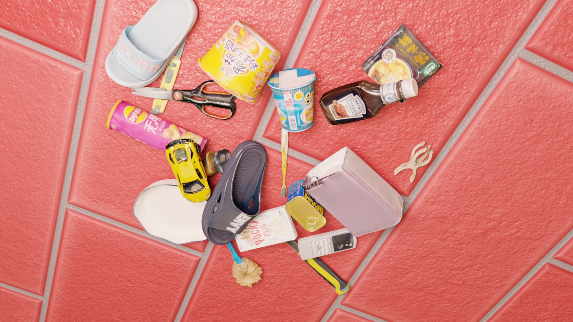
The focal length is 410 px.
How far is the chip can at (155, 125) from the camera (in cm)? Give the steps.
Opposite edges: (112, 108), (203, 149)
True size parallel to the image plane ≈ 22.5 cm
Size in the image = sqrt((203 - 112)^2 + (149 - 108)^2) = 100 px
Depth = focal length * true size / size in the image = 410 * 22.5 / 100 = 92.2 cm
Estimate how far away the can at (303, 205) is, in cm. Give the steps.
Opposite edges: (289, 186), (320, 228)
True size parallel to the image plane ≈ 12.3 cm
Size in the image = sqrt((320 - 289)^2 + (228 - 186)^2) = 52 px
Depth = focal length * true size / size in the image = 410 * 12.3 / 52 = 97.0 cm
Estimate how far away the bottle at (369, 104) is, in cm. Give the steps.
Opposite edges: (322, 111), (417, 85)
True size parallel to the image plane ≈ 19.8 cm
Size in the image = sqrt((417 - 322)^2 + (111 - 85)^2) = 98 px
Depth = focal length * true size / size in the image = 410 * 19.8 / 98 = 82.8 cm
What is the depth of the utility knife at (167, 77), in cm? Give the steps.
Opposite edges: (184, 39), (156, 114)
True size parallel to the image plane ≈ 17.3 cm
Size in the image = sqrt((184 - 156)^2 + (114 - 39)^2) = 80 px
Depth = focal length * true size / size in the image = 410 * 17.3 / 80 = 88.7 cm
